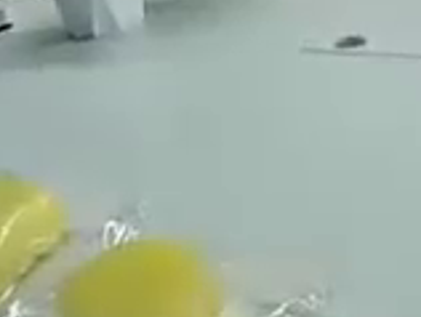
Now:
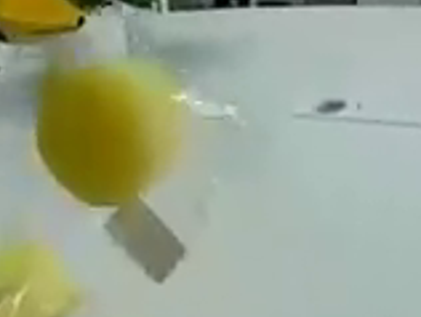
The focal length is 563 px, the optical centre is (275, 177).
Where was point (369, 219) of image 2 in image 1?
[389, 153]
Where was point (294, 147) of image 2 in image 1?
[311, 85]
